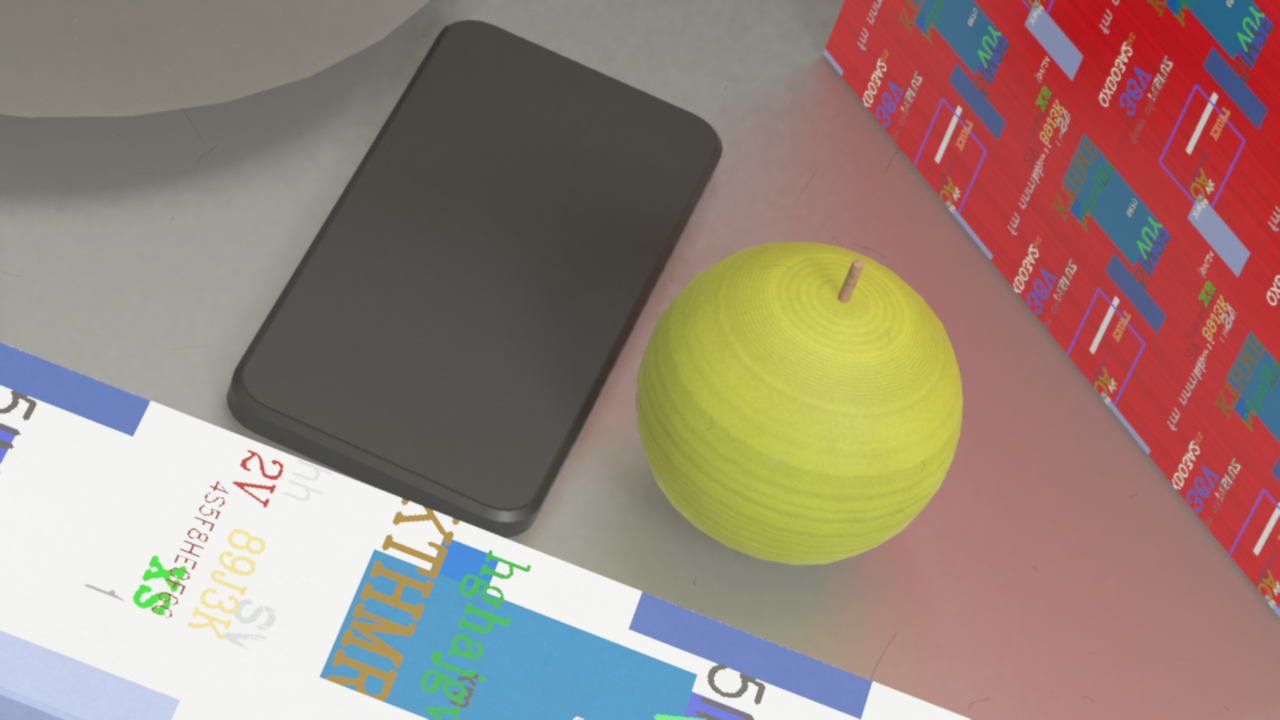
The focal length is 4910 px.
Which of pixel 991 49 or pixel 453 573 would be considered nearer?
pixel 453 573

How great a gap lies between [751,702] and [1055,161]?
32.7 cm

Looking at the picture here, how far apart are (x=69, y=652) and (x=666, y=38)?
41.3 centimetres

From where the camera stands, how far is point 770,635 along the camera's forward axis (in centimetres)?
100.0

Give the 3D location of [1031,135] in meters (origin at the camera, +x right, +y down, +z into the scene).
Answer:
(0.086, -0.049, 1.075)

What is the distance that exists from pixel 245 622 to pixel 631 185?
1.100 feet

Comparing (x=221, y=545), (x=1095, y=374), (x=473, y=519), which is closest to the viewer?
(x=221, y=545)

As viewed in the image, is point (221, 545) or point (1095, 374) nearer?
point (221, 545)

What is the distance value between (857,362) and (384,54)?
0.168 metres

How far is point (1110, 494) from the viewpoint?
3.465ft

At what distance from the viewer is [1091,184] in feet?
3.483

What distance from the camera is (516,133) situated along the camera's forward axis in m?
1.072

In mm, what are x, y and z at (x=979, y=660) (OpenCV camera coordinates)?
(70, 62, 1011)

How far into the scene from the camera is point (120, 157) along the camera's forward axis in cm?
104.5

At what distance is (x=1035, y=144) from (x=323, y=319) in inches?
6.59

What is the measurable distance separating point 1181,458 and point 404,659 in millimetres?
341

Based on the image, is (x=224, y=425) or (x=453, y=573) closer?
(x=453, y=573)

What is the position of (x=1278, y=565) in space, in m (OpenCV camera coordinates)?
(0.135, 0.043, 1.039)

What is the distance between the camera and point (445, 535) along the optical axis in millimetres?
774

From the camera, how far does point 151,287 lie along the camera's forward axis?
102.1 centimetres

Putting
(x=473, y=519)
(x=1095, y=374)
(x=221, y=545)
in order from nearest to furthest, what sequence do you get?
1. (x=221, y=545)
2. (x=473, y=519)
3. (x=1095, y=374)

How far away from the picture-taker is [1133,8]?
1037 millimetres

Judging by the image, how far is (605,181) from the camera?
106.9cm
